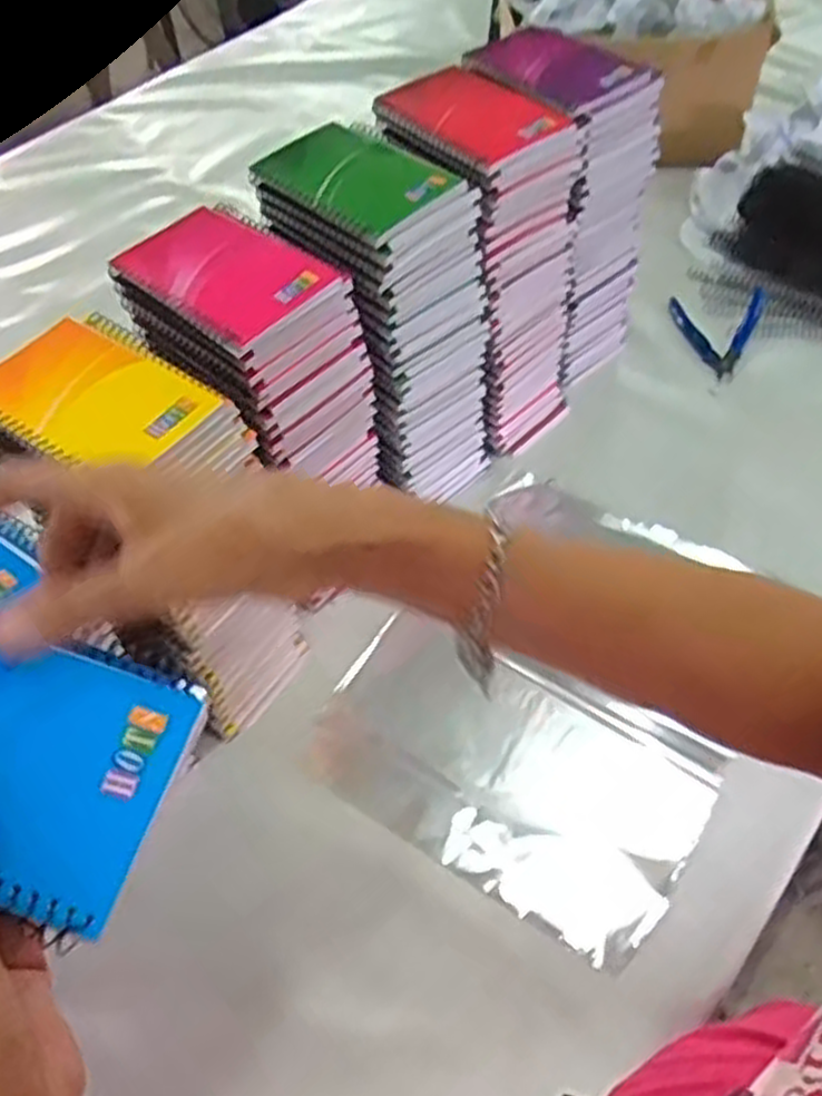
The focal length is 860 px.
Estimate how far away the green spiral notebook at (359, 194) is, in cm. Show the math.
Endpoints: (250, 169), (468, 187)
True span ~ 14.3 cm
Span in pixels = sqrt((468 - 250)**2 + (187 - 169)**2) = 219 px
Distance from the camera = focal length * true span / span in pixels = 860 * 14.3 / 219 = 56.2 cm
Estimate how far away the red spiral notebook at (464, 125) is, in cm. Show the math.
Endpoints: (389, 91), (551, 164)
True span ~ 12.8 cm
Span in pixels = sqrt((551 - 389)**2 + (164 - 91)**2) = 178 px
Distance from the camera = focal length * true span / span in pixels = 860 * 12.8 / 178 = 61.8 cm
